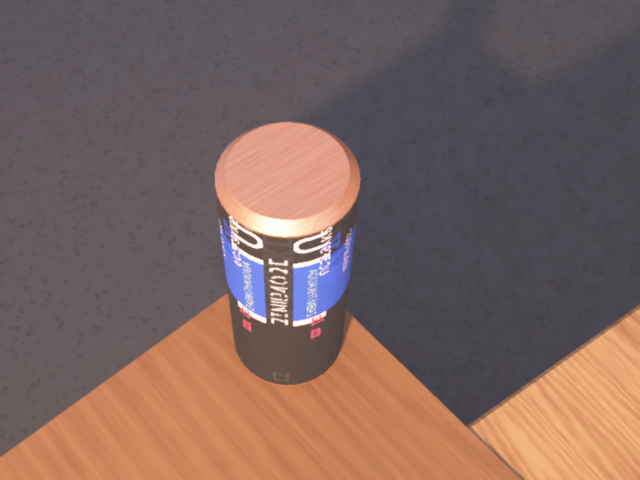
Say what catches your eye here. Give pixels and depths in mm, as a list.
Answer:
- can (287, 247): 295 mm

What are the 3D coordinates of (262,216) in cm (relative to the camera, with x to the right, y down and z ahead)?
(-2.0, -0.8, 28.9)

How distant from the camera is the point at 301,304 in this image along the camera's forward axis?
33.0cm

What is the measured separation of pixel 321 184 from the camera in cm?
29.7

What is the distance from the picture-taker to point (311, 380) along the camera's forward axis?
0.395m

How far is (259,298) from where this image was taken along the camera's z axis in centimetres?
33.0

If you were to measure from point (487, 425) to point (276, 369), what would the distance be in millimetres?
103

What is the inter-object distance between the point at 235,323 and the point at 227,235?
7.2 centimetres

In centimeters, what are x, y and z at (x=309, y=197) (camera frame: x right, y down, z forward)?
(-0.4, -1.5, 29.4)

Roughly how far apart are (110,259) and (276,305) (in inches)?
39.53

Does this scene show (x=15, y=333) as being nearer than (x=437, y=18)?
Yes

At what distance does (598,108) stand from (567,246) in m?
0.316

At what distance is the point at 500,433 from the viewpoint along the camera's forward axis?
390 mm

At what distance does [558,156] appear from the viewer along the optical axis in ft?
4.687

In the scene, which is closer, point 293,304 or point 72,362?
point 293,304

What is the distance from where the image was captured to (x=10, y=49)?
1533 mm

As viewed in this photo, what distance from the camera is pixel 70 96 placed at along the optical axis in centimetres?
147.3

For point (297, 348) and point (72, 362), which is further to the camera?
point (72, 362)
